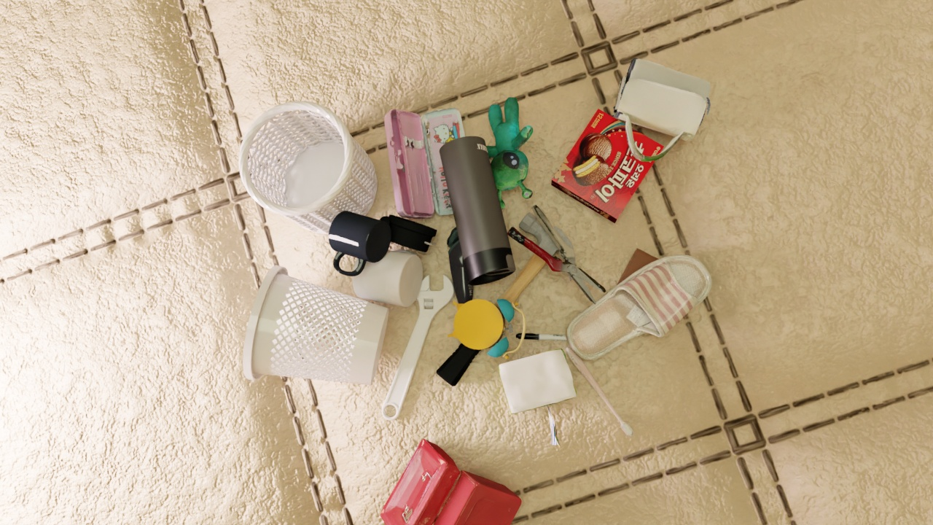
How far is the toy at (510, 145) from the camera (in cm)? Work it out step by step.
Edge pixels: (506, 100), (504, 206)
Real span ≈ 18.9 cm
Span in the image = sqrt((506 - 504)^2 + (206 - 100)^2) = 106 px
Focal length ≈ 670 px
Distance from the camera = focal length * real span / span in the image = 670 * 18.9 / 106 = 119.5 cm
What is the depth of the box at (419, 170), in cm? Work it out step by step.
Edge pixels: (424, 113), (424, 217)
Real span ≈ 18.9 cm
Span in the image = 217 - 113 = 104 px
Distance from the camera = focal length * real span / span in the image = 670 * 18.9 / 104 = 121.8 cm
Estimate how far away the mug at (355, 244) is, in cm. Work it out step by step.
Edge pixels: (353, 212), (353, 276)
Real span ≈ 10.6 cm
Span in the image = 276 - 212 = 64 px
Distance from the camera = focal length * real span / span in the image = 670 * 10.6 / 64 = 111.0 cm
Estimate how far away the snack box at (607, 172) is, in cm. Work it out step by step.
Edge pixels: (639, 131), (590, 208)
Real span ≈ 16.1 cm
Span in the image = sqrt((639 - 590)^2 + (208 - 131)^2) = 91 px
Distance from the camera = focal length * real span / span in the image = 670 * 16.1 / 91 = 118.5 cm
